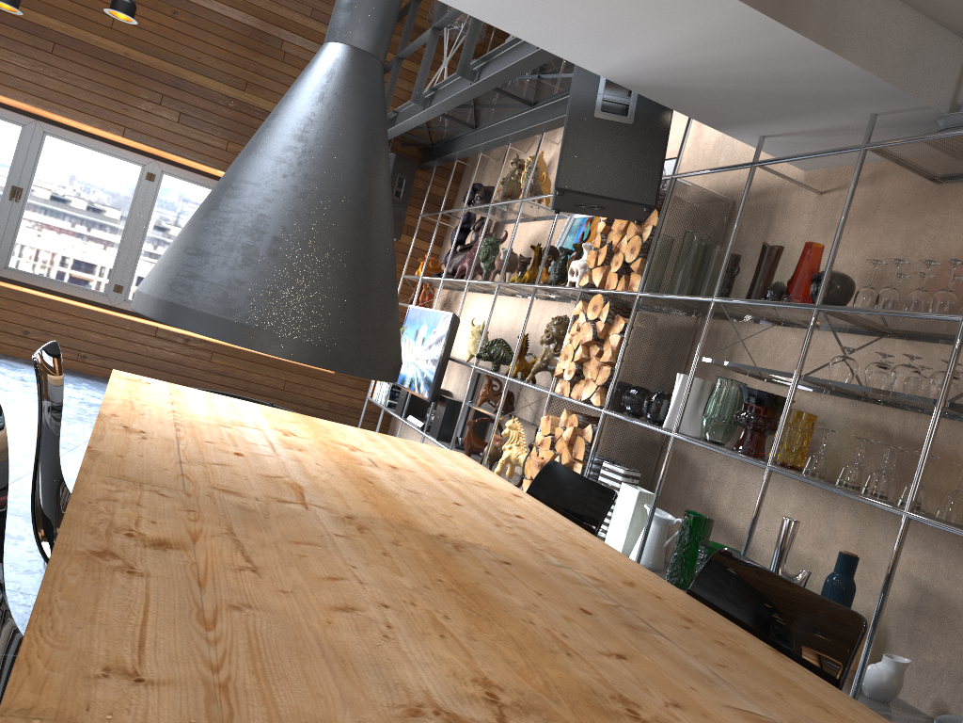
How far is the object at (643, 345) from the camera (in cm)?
401.2
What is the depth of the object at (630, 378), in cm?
400.0
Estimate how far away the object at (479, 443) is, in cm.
534.3
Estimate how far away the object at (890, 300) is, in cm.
287.7
